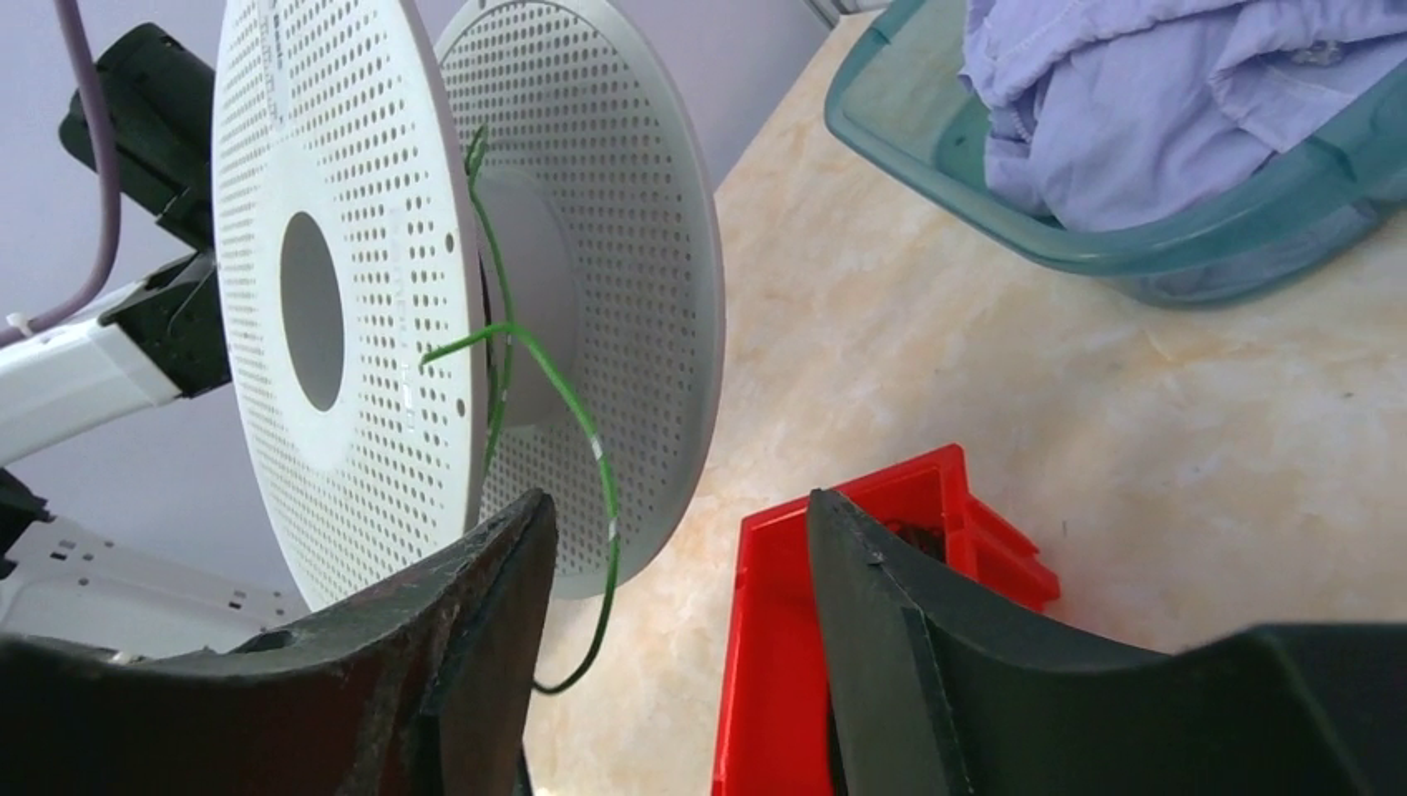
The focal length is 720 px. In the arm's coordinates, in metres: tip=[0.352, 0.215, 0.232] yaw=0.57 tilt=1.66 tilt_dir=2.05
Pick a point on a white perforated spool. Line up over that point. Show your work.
White perforated spool: at (555, 73)
Going straight down, the gripper lands at: (1113, 778)
Error right in the picture: about 0.006 m (measured in the arm's xy plane; from this camera angle, the point appears left of the landing spot)
Error up in the picture: about 0.116 m
Picture right, in the arm's axes = (cos(yaw), sin(yaw)) = (cos(0.57), sin(0.57)) = (0.842, 0.540)
Picture up, in the arm's axes = (-sin(yaw), cos(yaw)) = (-0.540, 0.842)
Move = error right * picture right + error up * picture up = 0.006 * (0.842, 0.540) + 0.116 * (-0.540, 0.842) = (-0.058, 0.101) m
Target = tip + move = (0.352, 0.215) + (-0.058, 0.101) = (0.294, 0.316) m
Length of the move = sqrt((-0.058)^2 + 0.101^2) = 0.116 m
Lined up before moving (within 0.02 m)? 0.116 >= 0.02, so no
